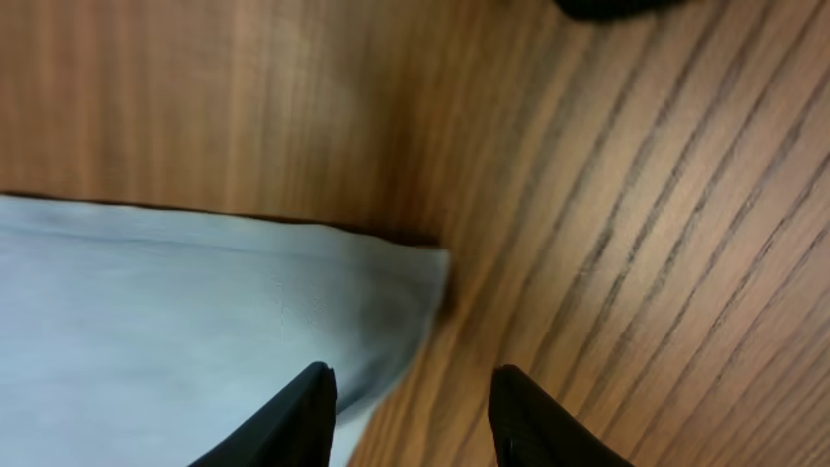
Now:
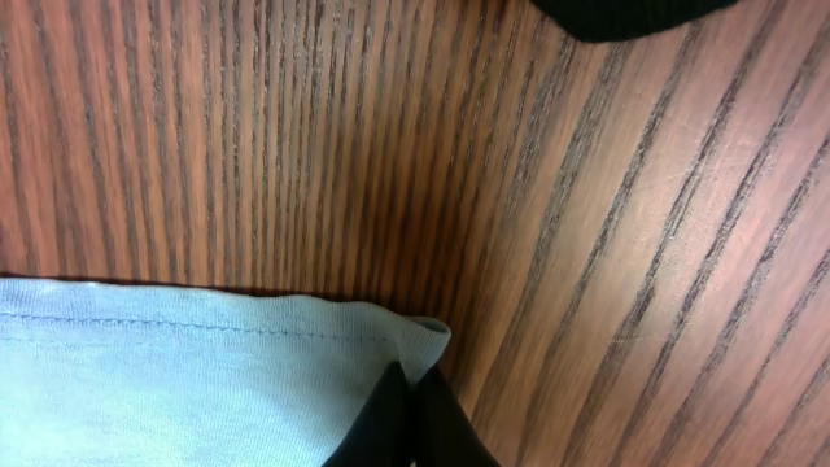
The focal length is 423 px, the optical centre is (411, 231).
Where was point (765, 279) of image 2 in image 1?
[697, 226]
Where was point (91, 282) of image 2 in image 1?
[126, 206]
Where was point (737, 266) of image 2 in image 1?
[677, 215]
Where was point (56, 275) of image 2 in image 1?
[93, 199]
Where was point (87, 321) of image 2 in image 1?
[123, 241]
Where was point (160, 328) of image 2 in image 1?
[191, 249]
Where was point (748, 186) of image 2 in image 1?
[691, 149]
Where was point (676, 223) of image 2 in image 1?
[634, 177]
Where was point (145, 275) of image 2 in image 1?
[180, 201]
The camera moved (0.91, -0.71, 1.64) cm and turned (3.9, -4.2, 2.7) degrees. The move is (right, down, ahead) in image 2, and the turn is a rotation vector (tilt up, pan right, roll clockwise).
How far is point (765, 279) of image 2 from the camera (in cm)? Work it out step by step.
Same point in image 1: (697, 226)
Lens distortion: small
With the camera's turn undone = (697, 226) rotated by (-3.9, 4.2, -2.7) degrees = (745, 240)
Disparity in y = 240 - 279 = -39 px
Pixels from centre = 240 - 231 = 9 px
Depth = (focal length × move down - pixels from centre × move ahead) / disparity = (423 × (-0.71) - 9 × 1.64) / (-39) = (-300.33 - 14.76) / (-39) = -315.09 / (-39) = 8.1 cm
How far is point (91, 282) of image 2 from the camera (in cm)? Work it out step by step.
Same point in image 1: (126, 206)
Lens distortion: small
With the camera's turn undone = (126, 206) rotated by (-3.9, 4.2, -2.7) degrees = (169, 247)
Disparity in x = 169 - 91 = 78 px
Pixels from centre = 169 - 411 = -242 px
Depth = (focal length × move right - pixels from centre × move ahead) / disparity = (423 × 0.91 - (-242) × 1.64) / 78 = (384.93 - (-396.88)) / 78 = 781.81 / 78 = 10.0 cm
